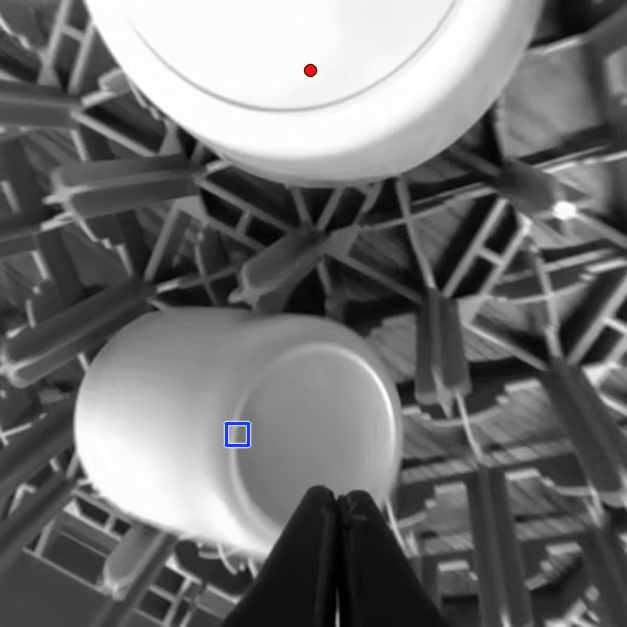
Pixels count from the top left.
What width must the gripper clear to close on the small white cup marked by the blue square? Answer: roughly 6.5 centimeters
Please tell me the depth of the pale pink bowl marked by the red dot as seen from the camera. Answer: roughly 11.8 centimeters
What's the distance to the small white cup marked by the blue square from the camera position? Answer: roughly 14.1 centimeters
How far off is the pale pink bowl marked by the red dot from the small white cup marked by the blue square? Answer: roughly 8.6 centimeters
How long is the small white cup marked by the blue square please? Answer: roughly 9.9 centimeters
